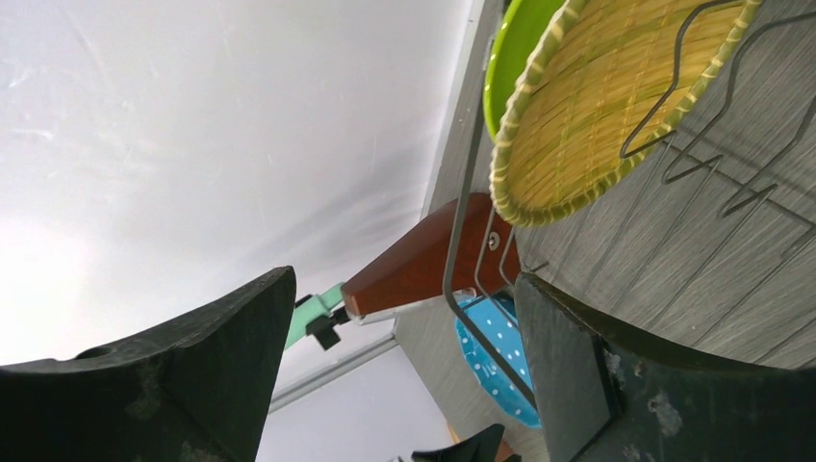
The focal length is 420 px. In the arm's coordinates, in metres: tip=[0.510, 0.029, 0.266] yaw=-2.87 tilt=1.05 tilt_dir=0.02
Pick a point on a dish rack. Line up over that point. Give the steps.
Dish rack: at (752, 197)
Going straight down, the gripper lands at: (756, 135)
Gap right in the image ≈ 0.014 m
Gap up in the image ≈ -0.037 m
Image right, in the arm's axes = (cos(yaw), sin(yaw)) = (cos(-2.87), sin(-2.87)) = (-0.963, -0.268)
Image up, in the arm's axes = (-sin(yaw), cos(yaw)) = (0.268, -0.963)
Move = gap right × image right + gap up × image up = 0.014 × (-0.963, -0.268) + (-0.037) × (0.268, -0.963) = (-0.023, 0.032) m
New position = tip + move = (0.510, 0.029) + (-0.023, 0.032) = (0.487, 0.061) m
Distance to move = √((-0.023)² + 0.032²) = 0.039 m
Already lined up (within 0.02 m)? 0.039 ≥ 0.02, so no
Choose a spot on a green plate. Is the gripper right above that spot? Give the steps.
Green plate: at (508, 60)
Going straight down, the gripper lands at: (756, 135)
Gap right in the image ≈ -0.061 m
Gap up in the image ≈ 0.048 m
Image right, in the arm's axes = (cos(yaw), sin(yaw)) = (cos(-2.87), sin(-2.87)) = (-0.963, -0.268)
Image up, in the arm's axes = (-sin(yaw), cos(yaw)) = (0.268, -0.963)
Move = gap right × image right + gap up × image up = -0.061 × (-0.963, -0.268) + 0.048 × (0.268, -0.963) = (0.072, -0.030) m
New position = tip + move = (0.510, 0.029) + (0.072, -0.030) = (0.582, -0.001) m
Distance to move = √(0.072² + (-0.030)²) = 0.078 m
Lined up (within 0.02 m)? 0.078 ≥ 0.02, so no
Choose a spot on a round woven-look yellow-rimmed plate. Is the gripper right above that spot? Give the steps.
Round woven-look yellow-rimmed plate: at (593, 82)
Going straight down, the gripper lands at: (756, 135)
Gap right in the image ≈ -0.038 m
Gap up in the image ≈ 0.039 m
Image right, in the arm's axes = (cos(yaw), sin(yaw)) = (cos(-2.87), sin(-2.87)) = (-0.963, -0.268)
Image up, in the arm's axes = (-sin(yaw), cos(yaw)) = (0.268, -0.963)
Move = gap right × image right + gap up × image up = -0.038 × (-0.963, -0.268) + 0.039 × (0.268, -0.963) = (0.047, -0.027) m
New position = tip + move = (0.510, 0.029) + (0.047, -0.027) = (0.557, 0.002) m
Distance to move = √(0.047² + (-0.027)²) = 0.054 m
Lined up (within 0.02 m)? 0.054 ≥ 0.02, so no
